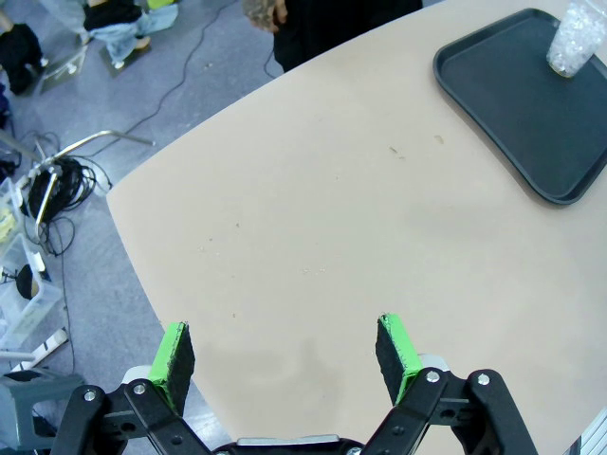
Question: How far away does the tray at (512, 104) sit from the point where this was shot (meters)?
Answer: 0.361 meters

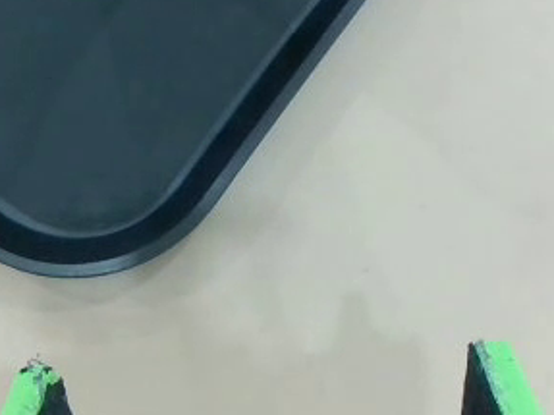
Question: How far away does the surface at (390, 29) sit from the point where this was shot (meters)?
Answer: 0.269 meters

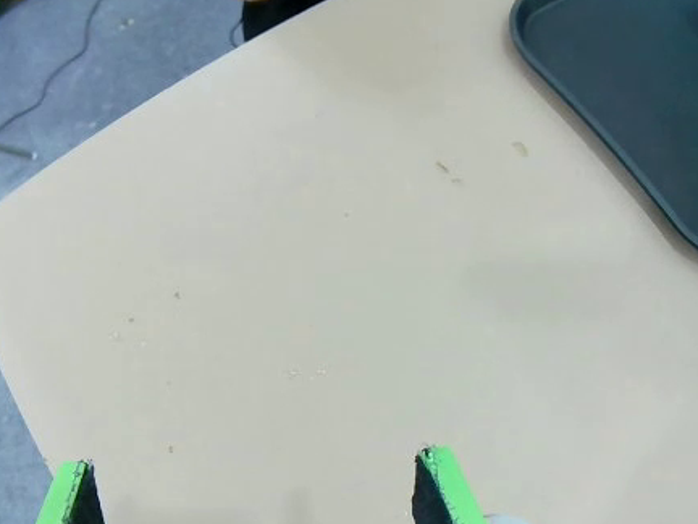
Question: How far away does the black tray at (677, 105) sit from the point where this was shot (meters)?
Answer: 0.400 meters

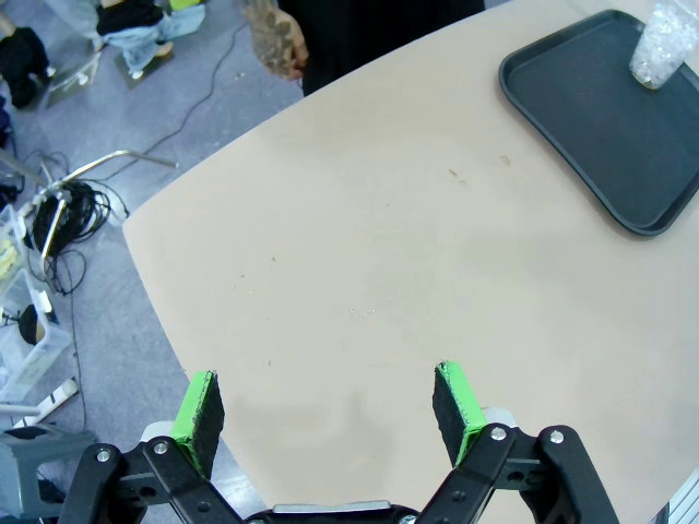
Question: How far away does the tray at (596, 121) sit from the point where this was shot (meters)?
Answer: 0.360 meters

